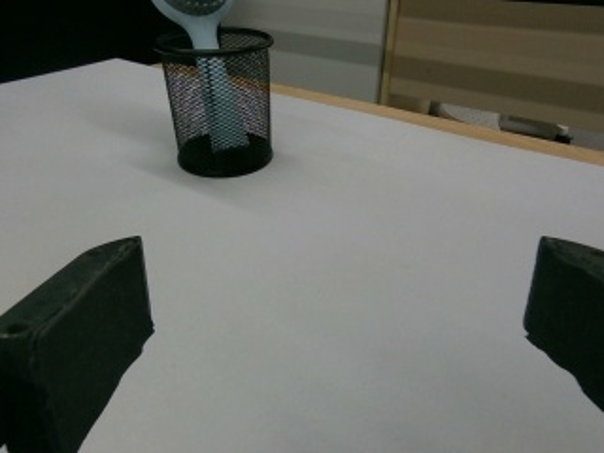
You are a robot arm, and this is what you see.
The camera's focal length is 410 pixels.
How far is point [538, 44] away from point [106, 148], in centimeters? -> Approximately 126.8 centimeters.
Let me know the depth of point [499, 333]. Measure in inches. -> About 7.9 inches from the camera.
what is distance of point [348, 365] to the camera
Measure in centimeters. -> That's 18.6 centimeters.
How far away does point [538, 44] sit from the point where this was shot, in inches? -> Its depth is about 46.6 inches.
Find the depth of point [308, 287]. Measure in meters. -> 0.227 meters.
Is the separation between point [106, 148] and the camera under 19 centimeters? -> No
